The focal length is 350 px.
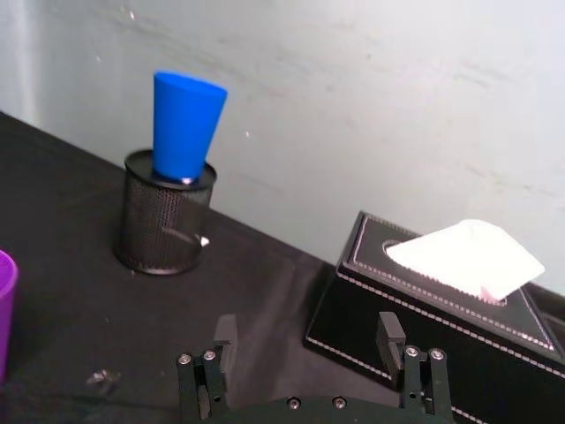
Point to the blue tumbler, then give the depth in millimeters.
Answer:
(184, 128), 286 millimeters

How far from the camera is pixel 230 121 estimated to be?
72.1 cm

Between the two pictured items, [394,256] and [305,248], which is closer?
[394,256]

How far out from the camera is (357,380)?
0.967 feet

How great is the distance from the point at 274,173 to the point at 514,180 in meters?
0.430

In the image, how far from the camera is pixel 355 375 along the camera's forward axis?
298 mm

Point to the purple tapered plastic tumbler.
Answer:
[4,309]

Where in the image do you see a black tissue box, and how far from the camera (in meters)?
(415,322), 0.265 meters

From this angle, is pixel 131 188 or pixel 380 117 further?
pixel 380 117

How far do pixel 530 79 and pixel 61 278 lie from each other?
0.661 meters

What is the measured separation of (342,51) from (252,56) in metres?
0.172

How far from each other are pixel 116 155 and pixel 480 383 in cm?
86.7

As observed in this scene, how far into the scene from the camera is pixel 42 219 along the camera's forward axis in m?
0.357

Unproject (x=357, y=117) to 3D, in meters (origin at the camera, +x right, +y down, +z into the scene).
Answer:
(0.137, -0.172, 0.631)

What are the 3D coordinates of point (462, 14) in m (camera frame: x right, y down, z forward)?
(0.275, -0.302, 0.526)

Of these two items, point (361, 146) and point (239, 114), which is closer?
point (361, 146)

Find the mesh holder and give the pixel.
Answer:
[163, 225]

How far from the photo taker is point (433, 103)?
0.579 meters

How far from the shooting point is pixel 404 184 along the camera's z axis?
0.639 m

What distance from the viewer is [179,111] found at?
0.914 ft

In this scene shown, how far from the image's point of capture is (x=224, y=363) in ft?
0.452
